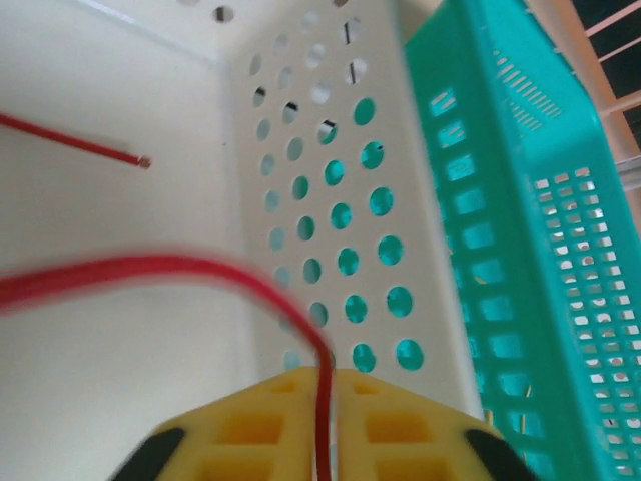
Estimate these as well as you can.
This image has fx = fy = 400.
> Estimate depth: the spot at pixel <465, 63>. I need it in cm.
10.3
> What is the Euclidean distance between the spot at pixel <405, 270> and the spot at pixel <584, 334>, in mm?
252
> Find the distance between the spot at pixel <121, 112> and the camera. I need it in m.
0.135
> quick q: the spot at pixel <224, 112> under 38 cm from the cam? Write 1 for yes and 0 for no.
1
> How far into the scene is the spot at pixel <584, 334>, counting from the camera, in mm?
286
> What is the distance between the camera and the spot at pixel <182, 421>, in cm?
6.7
